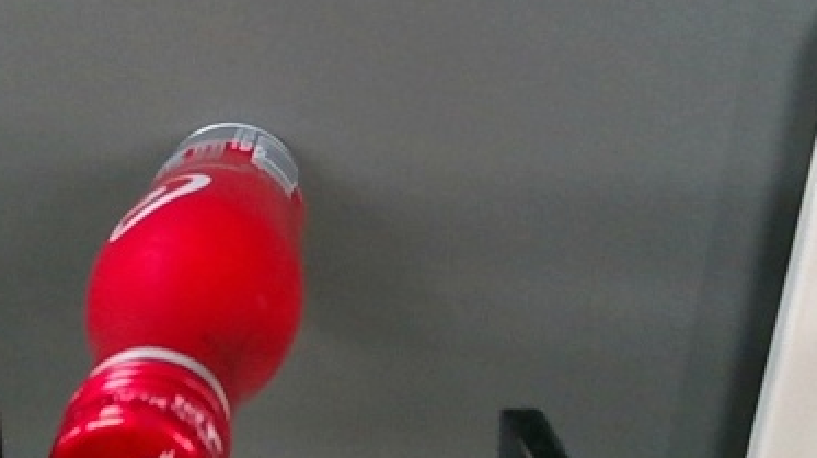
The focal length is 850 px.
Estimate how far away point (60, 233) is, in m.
0.314
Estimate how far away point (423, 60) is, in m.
0.305
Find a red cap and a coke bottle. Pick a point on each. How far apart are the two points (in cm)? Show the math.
Red cap: pixel (141, 450), depth ≈ 12.8 cm
Coke bottle: pixel (193, 299), depth ≈ 16.9 cm
Offset across the image ≈ 1.6 cm
Depth offset = 16.9 − 12.8 = 4.1 cm
Straight-line distance = √(offset across the image² + depth offset²) = √(1.6² + 4.1²) = 4.4 cm
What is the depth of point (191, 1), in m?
0.300
